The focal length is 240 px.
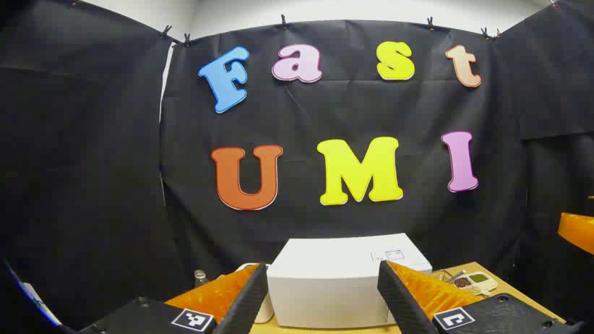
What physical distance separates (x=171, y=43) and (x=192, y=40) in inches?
4.73

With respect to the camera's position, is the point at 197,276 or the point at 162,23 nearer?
the point at 197,276

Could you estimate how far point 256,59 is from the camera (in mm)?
960

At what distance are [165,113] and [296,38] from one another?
73.3 cm

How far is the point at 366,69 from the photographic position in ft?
2.963

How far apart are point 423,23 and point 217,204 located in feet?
4.838

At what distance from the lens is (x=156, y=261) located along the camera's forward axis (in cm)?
80.6

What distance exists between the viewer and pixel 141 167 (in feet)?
2.687

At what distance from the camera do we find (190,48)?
0.986 metres

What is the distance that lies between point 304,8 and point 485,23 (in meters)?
1.162

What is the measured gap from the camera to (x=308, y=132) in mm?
921

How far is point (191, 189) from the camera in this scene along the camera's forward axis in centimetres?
91.6

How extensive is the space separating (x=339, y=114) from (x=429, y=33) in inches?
29.38

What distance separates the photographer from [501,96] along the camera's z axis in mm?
703

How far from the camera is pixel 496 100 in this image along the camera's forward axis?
72.4cm

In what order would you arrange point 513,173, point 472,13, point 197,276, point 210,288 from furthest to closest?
point 472,13, point 513,173, point 197,276, point 210,288

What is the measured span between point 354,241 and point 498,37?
1358mm

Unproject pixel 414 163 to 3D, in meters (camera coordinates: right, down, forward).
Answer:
(0.475, -0.017, 0.853)

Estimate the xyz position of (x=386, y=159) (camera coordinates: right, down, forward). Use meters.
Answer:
(0.358, -0.034, 0.879)

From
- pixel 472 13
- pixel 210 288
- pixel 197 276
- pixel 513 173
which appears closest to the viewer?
pixel 210 288

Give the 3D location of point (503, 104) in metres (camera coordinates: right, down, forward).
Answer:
(0.926, -0.327, 0.701)

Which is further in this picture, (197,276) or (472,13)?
(472,13)
